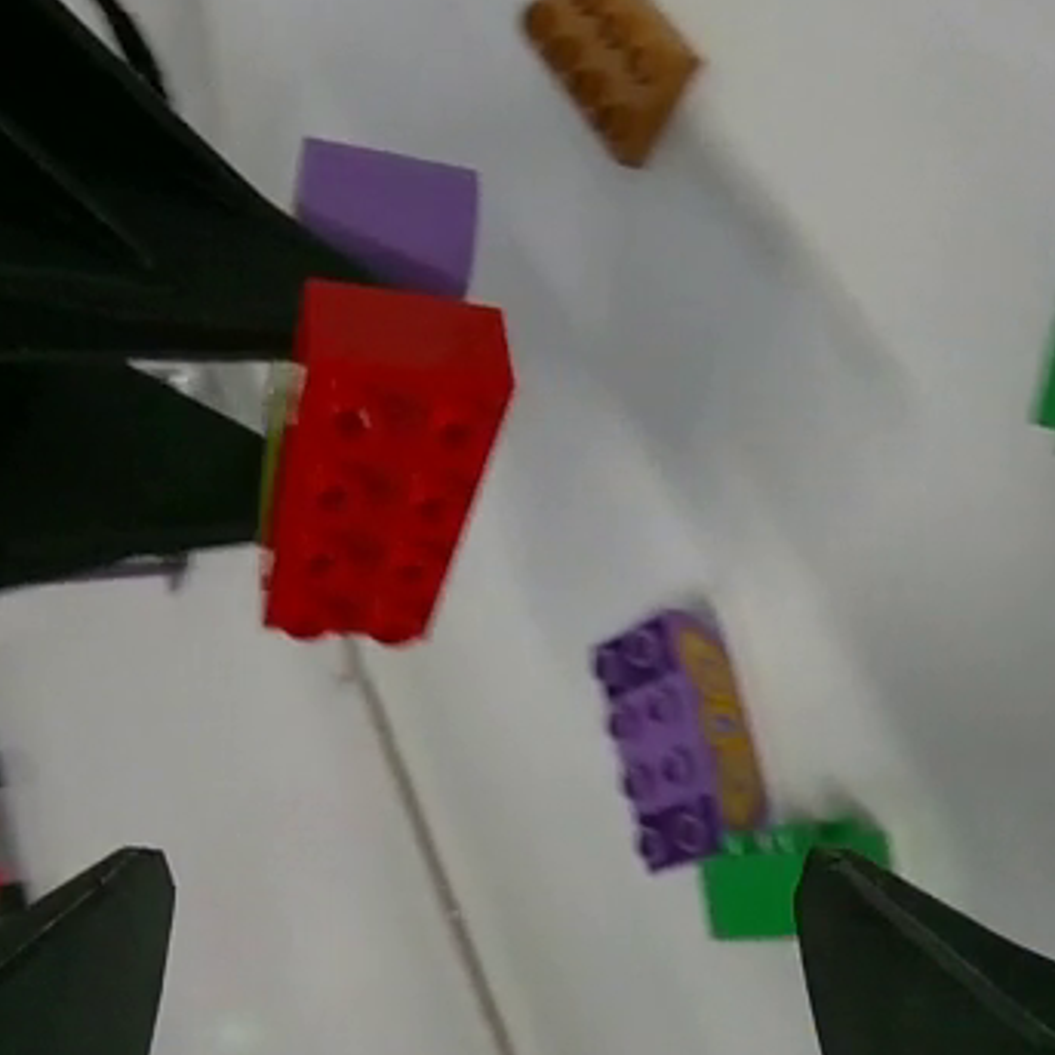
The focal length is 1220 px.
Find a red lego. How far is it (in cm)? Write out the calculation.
Position in the image: (404, 398)
Edges: (281, 453), (475, 484)
Size in pixels = √((475 - 281)² + (484 - 453)²) = 196 px
Physical size ≈ 3.1 cm
Depth = focal length · physical size / size in pixels = 1220 · 3.1 / 196 = 19.3 cm
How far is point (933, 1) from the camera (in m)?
0.248
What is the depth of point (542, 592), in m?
0.371
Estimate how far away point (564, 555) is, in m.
0.361
